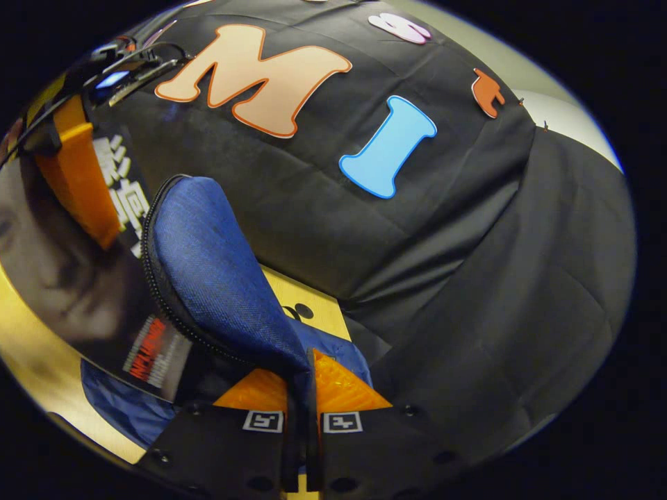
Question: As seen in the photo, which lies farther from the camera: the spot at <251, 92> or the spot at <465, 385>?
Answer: the spot at <465, 385>

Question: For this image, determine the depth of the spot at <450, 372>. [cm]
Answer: 46.2 cm

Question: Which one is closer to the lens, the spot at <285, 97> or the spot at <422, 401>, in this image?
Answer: the spot at <285, 97>

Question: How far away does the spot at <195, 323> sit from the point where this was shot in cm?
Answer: 7.8 cm

